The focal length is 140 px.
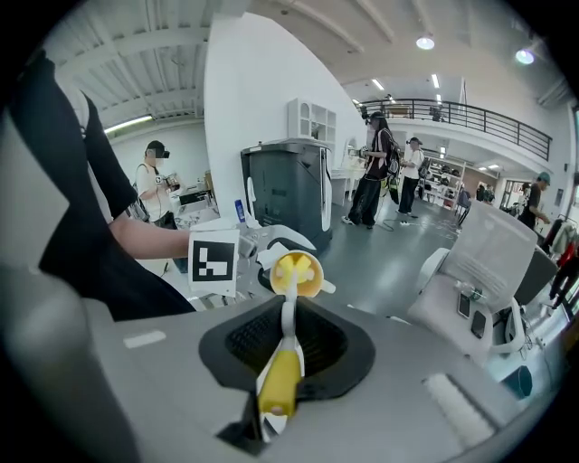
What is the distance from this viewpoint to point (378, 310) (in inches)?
32.41

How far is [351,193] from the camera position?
9.503 ft

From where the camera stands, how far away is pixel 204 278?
14.4 cm

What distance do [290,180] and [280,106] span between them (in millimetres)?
1821

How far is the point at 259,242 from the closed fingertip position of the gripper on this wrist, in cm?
11.2

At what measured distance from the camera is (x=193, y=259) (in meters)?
0.137

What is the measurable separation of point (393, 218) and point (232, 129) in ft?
9.204

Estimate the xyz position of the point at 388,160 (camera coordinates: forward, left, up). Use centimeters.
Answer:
(144.9, -125.4, 90.3)

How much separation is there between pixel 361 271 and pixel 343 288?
290 millimetres

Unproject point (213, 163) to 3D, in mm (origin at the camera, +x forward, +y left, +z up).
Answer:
(885, 597, 502)

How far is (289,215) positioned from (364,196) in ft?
4.477

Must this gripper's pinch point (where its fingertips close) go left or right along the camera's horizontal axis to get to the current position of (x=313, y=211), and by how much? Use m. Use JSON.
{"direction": "right", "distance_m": 0.173}

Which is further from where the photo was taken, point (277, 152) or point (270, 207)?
point (270, 207)

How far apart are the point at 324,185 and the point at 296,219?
15.03 inches

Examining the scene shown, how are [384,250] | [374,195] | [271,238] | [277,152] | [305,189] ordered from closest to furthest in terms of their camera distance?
[271,238]
[277,152]
[305,189]
[384,250]
[374,195]

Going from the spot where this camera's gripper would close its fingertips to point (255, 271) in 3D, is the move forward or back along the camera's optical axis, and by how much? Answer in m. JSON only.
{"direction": "forward", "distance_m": 0.099}

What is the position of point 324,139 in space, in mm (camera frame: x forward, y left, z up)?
(2206, -588, 1654)

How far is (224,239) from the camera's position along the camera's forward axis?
0.158 m

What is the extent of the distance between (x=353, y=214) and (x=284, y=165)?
4.998 feet

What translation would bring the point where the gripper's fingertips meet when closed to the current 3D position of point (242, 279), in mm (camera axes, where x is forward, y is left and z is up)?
(88, 70, -24)

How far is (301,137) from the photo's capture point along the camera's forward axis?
1915mm

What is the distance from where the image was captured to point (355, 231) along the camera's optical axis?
182.6cm

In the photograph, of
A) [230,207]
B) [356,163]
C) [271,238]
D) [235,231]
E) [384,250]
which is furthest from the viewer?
[356,163]

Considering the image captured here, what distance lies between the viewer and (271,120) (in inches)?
68.37

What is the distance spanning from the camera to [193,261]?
0.137 meters

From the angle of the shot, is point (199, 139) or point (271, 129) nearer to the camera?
point (271, 129)

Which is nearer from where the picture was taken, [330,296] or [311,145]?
[311,145]
